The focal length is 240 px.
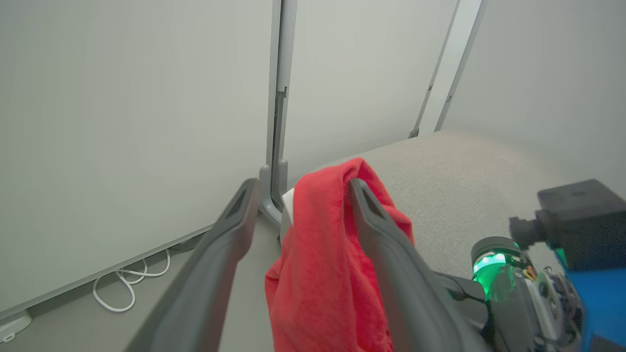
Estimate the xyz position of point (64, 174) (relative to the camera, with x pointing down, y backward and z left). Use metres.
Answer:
(0.009, -0.451, 0.495)

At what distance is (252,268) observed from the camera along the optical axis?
735 millimetres

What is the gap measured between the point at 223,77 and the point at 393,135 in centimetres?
103.2

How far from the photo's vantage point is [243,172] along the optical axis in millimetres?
765

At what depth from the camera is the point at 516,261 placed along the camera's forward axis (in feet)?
0.548

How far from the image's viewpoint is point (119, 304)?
581mm

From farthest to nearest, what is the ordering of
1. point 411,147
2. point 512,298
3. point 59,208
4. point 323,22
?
1. point 411,147
2. point 323,22
3. point 59,208
4. point 512,298

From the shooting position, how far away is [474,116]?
1.247 metres

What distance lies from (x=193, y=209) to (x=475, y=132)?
131.5 cm

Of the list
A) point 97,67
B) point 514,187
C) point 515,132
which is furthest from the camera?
point 515,132

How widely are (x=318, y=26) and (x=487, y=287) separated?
2.479 feet

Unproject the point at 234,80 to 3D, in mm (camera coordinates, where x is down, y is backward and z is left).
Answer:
(-232, -617, 204)

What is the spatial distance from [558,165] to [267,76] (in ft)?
3.727

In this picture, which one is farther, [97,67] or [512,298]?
[97,67]

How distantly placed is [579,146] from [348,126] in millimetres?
1016

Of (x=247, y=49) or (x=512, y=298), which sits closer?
(x=512, y=298)

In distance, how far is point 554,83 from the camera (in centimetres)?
98.6

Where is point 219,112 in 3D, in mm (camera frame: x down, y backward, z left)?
(-151, -626, 248)

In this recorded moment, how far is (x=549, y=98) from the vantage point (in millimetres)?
1012

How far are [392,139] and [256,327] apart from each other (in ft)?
3.740

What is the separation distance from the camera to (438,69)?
4.310 feet

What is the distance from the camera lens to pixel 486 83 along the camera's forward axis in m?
1.170

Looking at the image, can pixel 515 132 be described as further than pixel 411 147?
Yes
